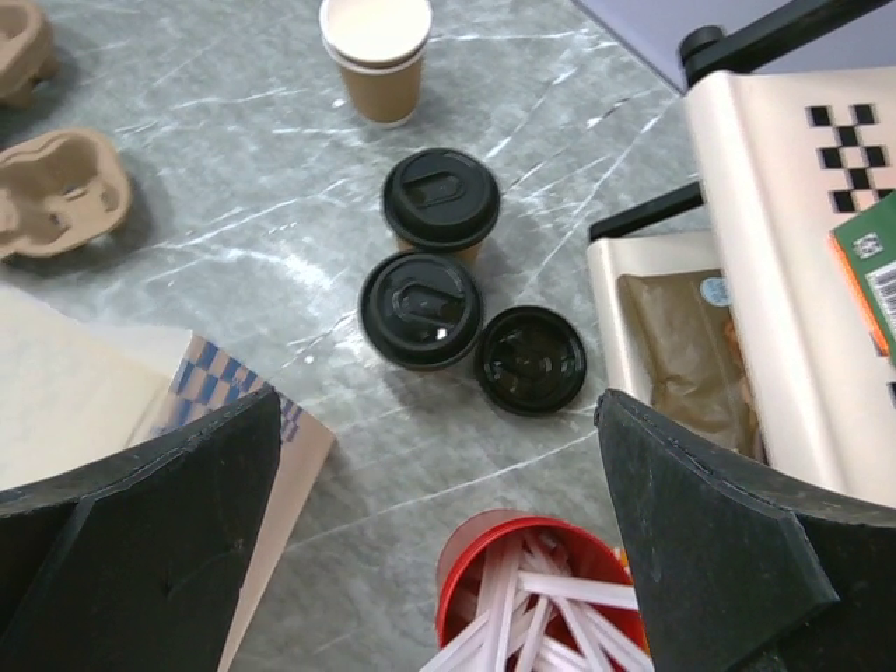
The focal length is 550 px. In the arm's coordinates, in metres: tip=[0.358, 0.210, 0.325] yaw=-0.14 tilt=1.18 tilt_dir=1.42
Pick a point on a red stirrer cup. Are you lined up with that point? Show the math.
Red stirrer cup: pixel (541, 597)
Spot straight below the gripper: (439, 471)
Offset right in the image ≈ 0.065 m
Offset up in the image ≈ -0.081 m
Image right, in the arm's axes = (cos(yaw), sin(yaw)) = (cos(-0.14), sin(-0.14)) = (0.990, -0.140)
Image up, in the arm's axes = (-sin(yaw), cos(yaw)) = (0.140, 0.990)
Move = offset right × image right + offset up × image up = 0.065 × (0.990, -0.140) + (-0.081) × (0.140, 0.990) = (0.053, -0.089) m
New position = tip + move = (0.358, 0.210) + (0.053, -0.089) = (0.411, 0.121) m
Length of the move = √(0.053² + (-0.089)²) = 0.104 m
Lined up (within 0.02 m)? 0.104 ≥ 0.02, so no
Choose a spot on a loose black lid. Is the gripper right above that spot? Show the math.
Loose black lid: pixel (529, 359)
Spot straight below the gripper: (439, 471)
Offset right in the image ≈ 0.072 m
Offset up in the image ≈ 0.089 m
Image right, in the arm's axes = (cos(yaw), sin(yaw)) = (cos(-0.14), sin(-0.14)) = (0.990, -0.140)
Image up, in the arm's axes = (-sin(yaw), cos(yaw)) = (0.140, 0.990)
Move = offset right × image right + offset up × image up = 0.072 × (0.990, -0.140) + 0.089 × (0.140, 0.990) = (0.084, 0.078) m
New position = tip + move = (0.358, 0.210) + (0.084, 0.078) = (0.442, 0.288) m
Length of the move = √(0.084² + 0.078²) = 0.115 m
Lined up (within 0.02 m)? 0.115 ≥ 0.02, so no
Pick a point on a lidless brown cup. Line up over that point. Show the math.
Lidless brown cup: pixel (375, 48)
Spot straight below the gripper: (439, 471)
Offset right in the image ≈ -0.056 m
Offset up in the image ≈ 0.320 m
Image right, in the arm's axes = (cos(yaw), sin(yaw)) = (cos(-0.14), sin(-0.14)) = (0.990, -0.140)
Image up, in the arm's axes = (-sin(yaw), cos(yaw)) = (0.140, 0.990)
Move = offset right × image right + offset up × image up = -0.056 × (0.990, -0.140) + 0.320 × (0.140, 0.990) = (-0.011, 0.325) m
New position = tip + move = (0.358, 0.210) + (-0.011, 0.325) = (0.347, 0.535) m
Length of the move = √((-0.011)² + 0.325²) = 0.325 m
Lined up before the move (within 0.02 m)? 0.325 ≥ 0.02, so no
